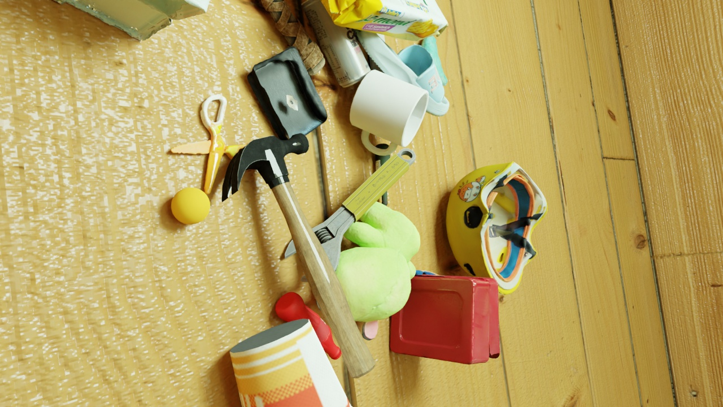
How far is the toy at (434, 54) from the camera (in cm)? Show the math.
Edges: (430, 36), (444, 85)
Actual span ≈ 10.1 cm
Apparent span = √((444 - 430)² + (85 - 36)²) = 51 px
Focal length ≈ 520 px
Depth = focal length × actual span / apparent span = 520 × 10.1 / 51 = 103.0 cm
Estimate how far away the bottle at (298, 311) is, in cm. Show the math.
Edges: (275, 302), (341, 353)
Actual span ≈ 10.7 cm
Apparent span = √((341 - 275)² + (353 - 302)²) = 83 px
Depth = focal length × actual span / apparent span = 520 × 10.7 / 83 = 67.0 cm
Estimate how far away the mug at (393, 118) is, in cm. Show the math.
Edges: (399, 79), (371, 152)
Actual span ≈ 12.0 cm
Apparent span = √((399 - 371)² + (152 - 79)²) = 78 px
Depth = focal length × actual span / apparent span = 520 × 12.0 / 78 = 80.0 cm
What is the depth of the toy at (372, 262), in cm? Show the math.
Edges: (395, 210), (363, 336)
Actual span ≈ 18.7 cm
Apparent span = √((395 - 363)² + (336 - 210)²) = 130 px
Depth = focal length × actual span / apparent span = 520 × 18.7 / 130 = 74.8 cm
